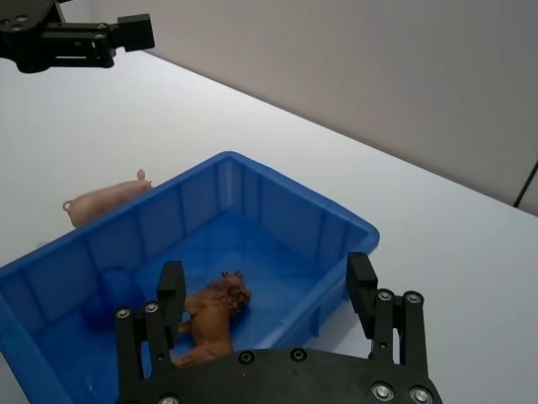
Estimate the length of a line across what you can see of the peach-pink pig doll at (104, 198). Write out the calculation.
Physical size ≈ 8.2 cm
Edges: (68, 217), (145, 178)
Size in the image = sqrt((145 - 68)^2 + (217 - 178)^2) = 86 px
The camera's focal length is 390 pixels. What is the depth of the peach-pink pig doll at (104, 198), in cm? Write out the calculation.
Distance from the camera = focal length * physical size / size in the image = 390 * 8.2 / 86 = 37.2 cm
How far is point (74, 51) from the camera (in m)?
0.21
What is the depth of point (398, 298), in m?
0.15
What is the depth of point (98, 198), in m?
0.38
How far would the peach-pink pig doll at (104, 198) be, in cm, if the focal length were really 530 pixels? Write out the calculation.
Distance from the camera = focal length * physical size / size in the image = 530 * 8.2 / 86 = 50.5 cm
